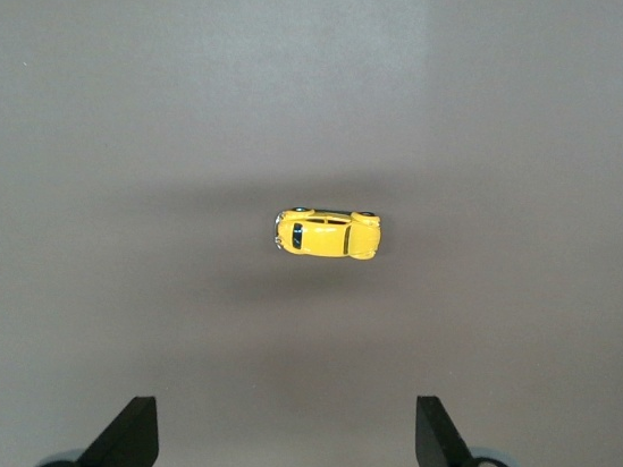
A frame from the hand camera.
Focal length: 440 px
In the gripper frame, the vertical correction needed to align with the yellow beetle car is 1.8 inches up.
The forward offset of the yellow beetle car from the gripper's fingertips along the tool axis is 10.9 inches.
